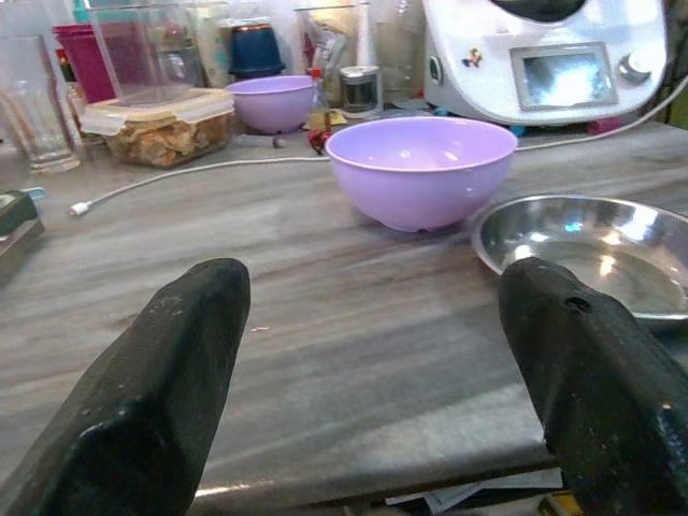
A string stretched from point column 585, row 266 to point column 524, row 129 would measure 321 millimeters.
The depth at point column 329, row 154 is 309 millimeters.
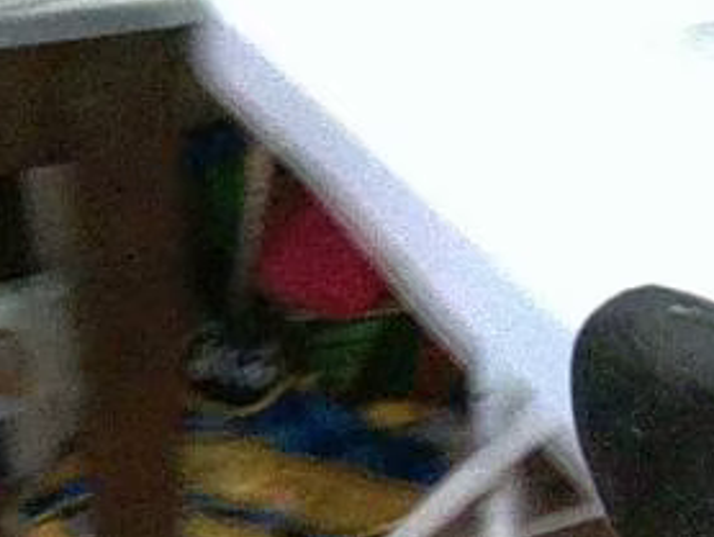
A string stretched from point column 586, row 93 to point column 615, row 371 would measure 341 millimeters.
The depth at point column 586, row 93 is 424 millimeters.
